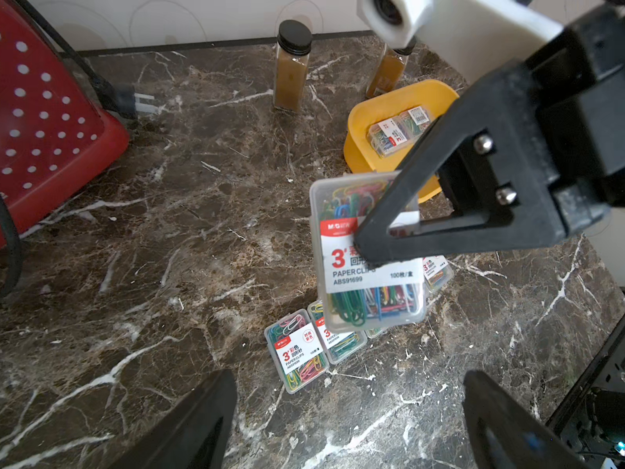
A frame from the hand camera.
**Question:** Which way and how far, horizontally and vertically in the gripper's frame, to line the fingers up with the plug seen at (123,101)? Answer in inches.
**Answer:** 10.1 inches left, 3.1 inches up.

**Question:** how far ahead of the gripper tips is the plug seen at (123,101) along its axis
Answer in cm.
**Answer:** About 26.9 centimeters.

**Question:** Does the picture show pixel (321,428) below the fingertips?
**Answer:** Yes.

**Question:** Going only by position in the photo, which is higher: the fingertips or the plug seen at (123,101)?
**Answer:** The plug seen at (123,101).

